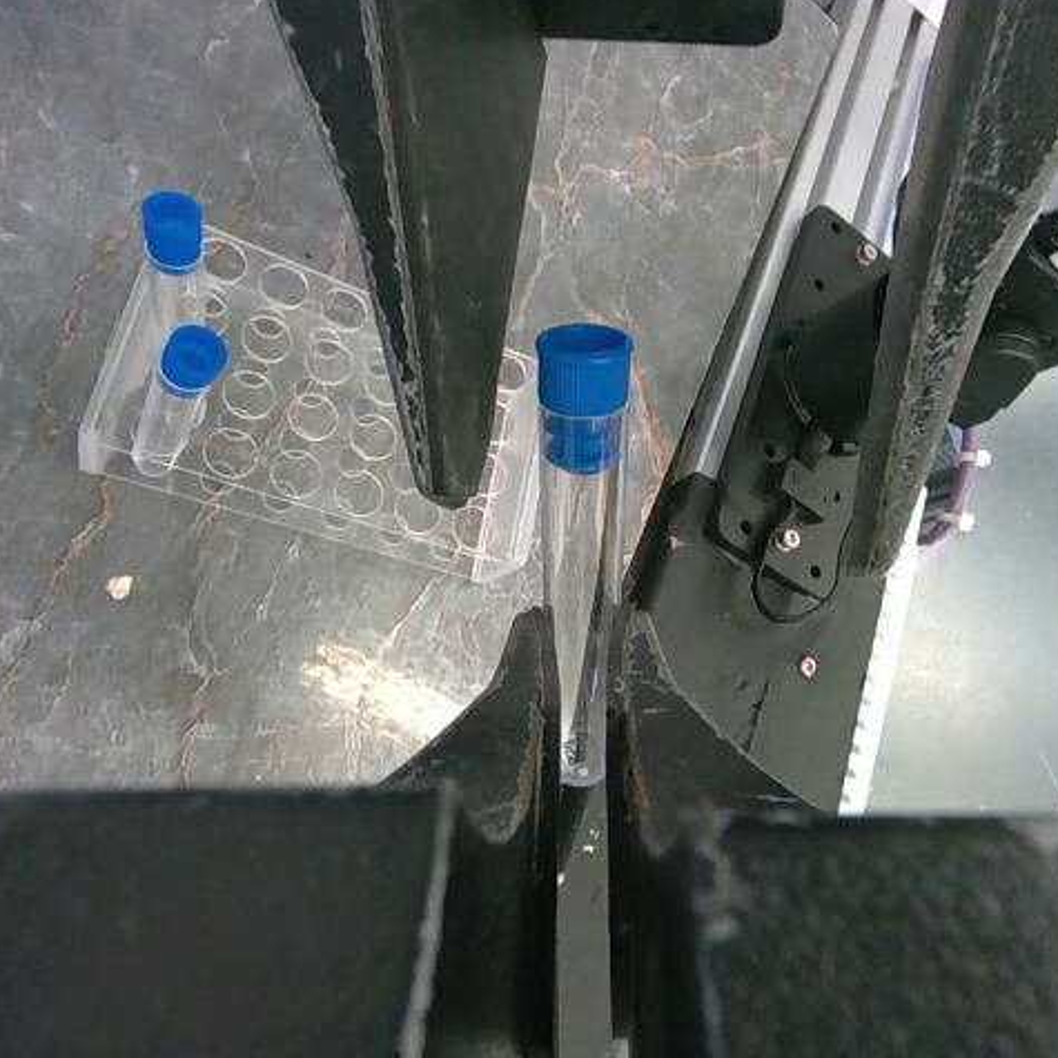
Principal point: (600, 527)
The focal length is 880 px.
How is the tube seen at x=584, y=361 positioned relative to the camera? Give its x, y, z in cm, where the axes are x right, y down, z forward. (-0.2, -2.1, 11.2)
